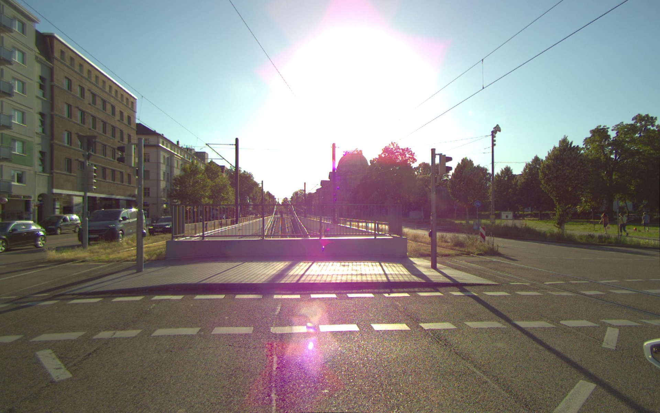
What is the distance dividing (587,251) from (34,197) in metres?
46.5

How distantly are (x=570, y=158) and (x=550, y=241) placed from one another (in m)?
8.65

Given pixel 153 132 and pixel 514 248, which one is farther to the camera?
pixel 153 132

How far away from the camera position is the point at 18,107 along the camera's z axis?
32.8m

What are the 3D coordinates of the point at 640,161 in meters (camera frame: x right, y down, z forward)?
(50.08, -7.41, 55.10)

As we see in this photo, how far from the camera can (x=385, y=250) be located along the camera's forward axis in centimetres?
1215

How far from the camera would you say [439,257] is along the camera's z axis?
1159 cm

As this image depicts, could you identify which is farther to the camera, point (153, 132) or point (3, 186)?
point (153, 132)

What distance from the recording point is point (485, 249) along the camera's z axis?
534 inches

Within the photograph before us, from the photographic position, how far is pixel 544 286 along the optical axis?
7329 millimetres

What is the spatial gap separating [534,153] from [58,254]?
8509 cm

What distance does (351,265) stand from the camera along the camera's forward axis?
346 inches

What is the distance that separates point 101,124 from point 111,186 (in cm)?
863

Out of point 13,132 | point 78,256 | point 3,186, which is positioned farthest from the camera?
point 13,132

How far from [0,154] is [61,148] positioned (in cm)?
964

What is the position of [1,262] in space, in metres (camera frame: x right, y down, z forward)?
(-10.15, 1.56, 10.38)

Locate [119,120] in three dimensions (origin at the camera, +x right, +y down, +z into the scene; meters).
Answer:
(-33.53, -13.40, 53.33)

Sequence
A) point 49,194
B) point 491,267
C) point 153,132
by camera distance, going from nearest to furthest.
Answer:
point 491,267
point 49,194
point 153,132

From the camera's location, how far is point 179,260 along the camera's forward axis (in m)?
9.82

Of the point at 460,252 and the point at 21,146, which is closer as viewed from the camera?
the point at 460,252

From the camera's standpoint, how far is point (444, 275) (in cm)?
798

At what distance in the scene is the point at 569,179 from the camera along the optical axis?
2514 cm

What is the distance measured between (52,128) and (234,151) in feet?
83.6
